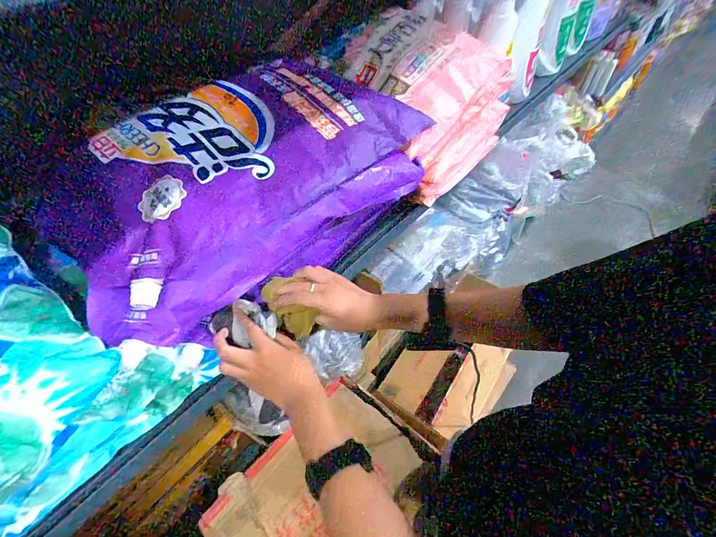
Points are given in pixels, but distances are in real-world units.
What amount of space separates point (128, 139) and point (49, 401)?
30.7cm

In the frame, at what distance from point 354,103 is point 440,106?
16.5 cm

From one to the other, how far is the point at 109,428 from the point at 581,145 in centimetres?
196.8

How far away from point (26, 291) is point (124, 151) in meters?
0.19

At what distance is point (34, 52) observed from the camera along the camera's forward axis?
1.311 feet

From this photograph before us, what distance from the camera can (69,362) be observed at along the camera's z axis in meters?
0.34

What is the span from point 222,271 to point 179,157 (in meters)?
0.15

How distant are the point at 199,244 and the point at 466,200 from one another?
0.82 m

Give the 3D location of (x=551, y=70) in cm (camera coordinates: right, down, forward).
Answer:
(59.1, -60.3, 107.4)

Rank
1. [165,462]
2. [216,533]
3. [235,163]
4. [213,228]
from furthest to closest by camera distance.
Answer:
[165,462]
[216,533]
[235,163]
[213,228]

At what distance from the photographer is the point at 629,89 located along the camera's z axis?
1.97 meters

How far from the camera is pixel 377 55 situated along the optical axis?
62.1cm

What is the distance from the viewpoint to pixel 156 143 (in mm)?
433

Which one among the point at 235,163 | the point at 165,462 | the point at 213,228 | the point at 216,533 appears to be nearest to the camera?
the point at 213,228

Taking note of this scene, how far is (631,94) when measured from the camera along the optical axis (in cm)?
205.2

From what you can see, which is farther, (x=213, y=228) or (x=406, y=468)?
(x=406, y=468)

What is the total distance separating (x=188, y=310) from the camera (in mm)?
396

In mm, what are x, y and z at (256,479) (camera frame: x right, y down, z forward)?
(-167, 349, 582)

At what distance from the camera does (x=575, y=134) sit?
1599 millimetres

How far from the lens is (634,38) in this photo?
182.0 centimetres

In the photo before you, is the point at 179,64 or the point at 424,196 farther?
the point at 424,196

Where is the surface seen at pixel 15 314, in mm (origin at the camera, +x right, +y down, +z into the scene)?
(-346, 46, 356)
